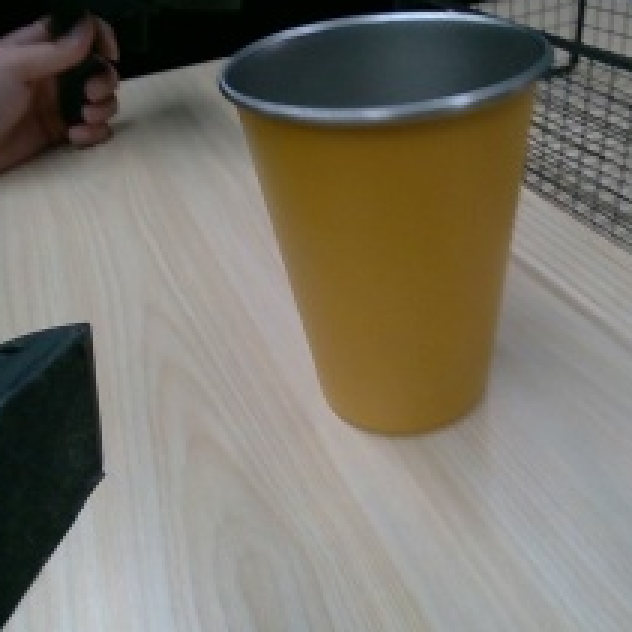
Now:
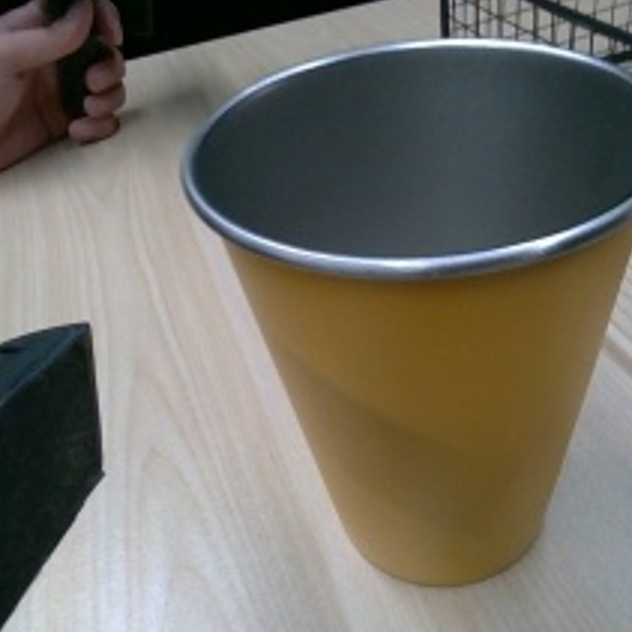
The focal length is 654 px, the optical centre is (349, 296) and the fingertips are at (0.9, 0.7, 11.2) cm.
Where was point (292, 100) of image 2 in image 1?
[289, 55]
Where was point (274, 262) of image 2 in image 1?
[283, 122]
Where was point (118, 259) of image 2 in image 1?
[123, 233]
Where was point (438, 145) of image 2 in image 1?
[396, 95]
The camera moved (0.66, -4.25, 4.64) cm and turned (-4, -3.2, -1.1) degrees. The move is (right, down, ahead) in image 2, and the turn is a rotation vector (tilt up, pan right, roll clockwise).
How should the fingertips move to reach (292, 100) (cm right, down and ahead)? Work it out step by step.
Match in image 1: (289, 55)
Lens distortion: small
Without the rotation = (289, 55) rotated by (4, 3.2, 1.1) degrees = (330, 2)
Shift in y = 2 - 100 = -98 px
Pixels from centre = 2 - 296 = -294 px
Depth = (focal length × move down - pixels from centre × move ahead) / shift = (654 × (-4.25) - (-294) × 4.64) / (-98) = (-2779.5 - (-1364.16)) / (-98) = -1415.34 / (-98) = 14.4 cm
Right of the camera = (x - centre x) × depth / focal length = (292 - 349) × 14.4 / 654 = -1.3 cm
Down from the camera = (y - centre y) × depth / focal length = (100 - 296) × 14.4 / 654 = -4.3 cm
Offset = (right, down, depth) - fingertips = (-1.3, -4.3, 14.4) - (0.9, 0.7, 11.2) = (-2.2, -5.0, 3.2) cm
If I closed now, would that point be between the fingertips? no
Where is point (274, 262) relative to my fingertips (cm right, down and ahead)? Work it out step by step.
Match in image 1: (283, 122)
Lens distortion: small
Without the rotation = (283, 122) rotated by (4, 3.2, 1.1) degrees = (323, 72)
Shift in y = 72 - 262 = -190 px
Pixels from centre = 72 - 296 = -224 px
Depth = (focal length × move down - pixels from centre × move ahead) / shift = (654 × (-4.25) - (-224) × 4.64) / (-190) = (-2779.5 - (-1039.36)) / (-190) = -1740.14 / (-190) = 9.2 cm
Right of the camera = (x - centre x) × depth / focal length = (274 - 349) × 9.2 / 654 = -1.1 cm
Down from the camera = (y - centre y) × depth / focal length = (262 - 296) × 9.2 / 654 = -0.5 cm
Offset = (right, down, depth) - fingertips = (-1.1, -0.5, 9.2) - (0.9, 0.7, 11.2) = (-2.0, -1.2, -2.0) cm
If I closed now, would that point be between the fingertips? maybe
